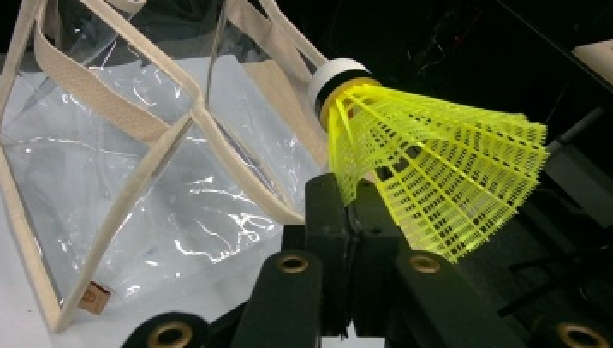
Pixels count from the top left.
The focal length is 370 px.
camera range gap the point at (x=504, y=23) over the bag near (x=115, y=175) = 20.5 in
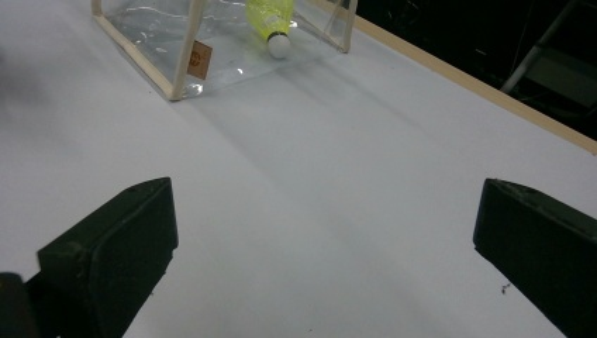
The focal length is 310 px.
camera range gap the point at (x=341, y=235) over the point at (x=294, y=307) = 1.5 in
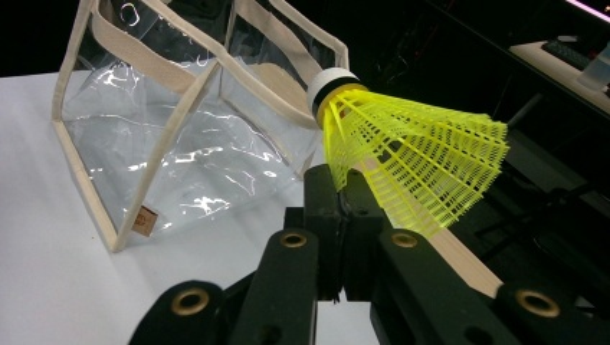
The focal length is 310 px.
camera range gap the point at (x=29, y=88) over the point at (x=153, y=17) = 3.8 in
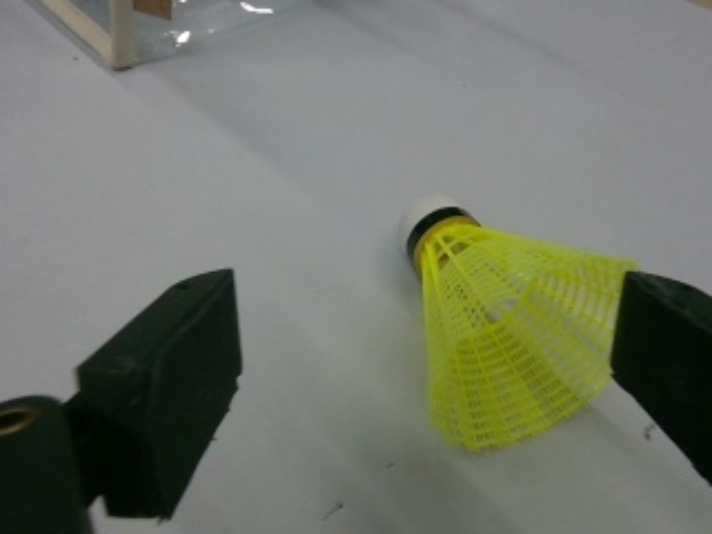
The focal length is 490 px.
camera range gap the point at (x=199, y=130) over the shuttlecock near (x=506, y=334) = 2.7 in
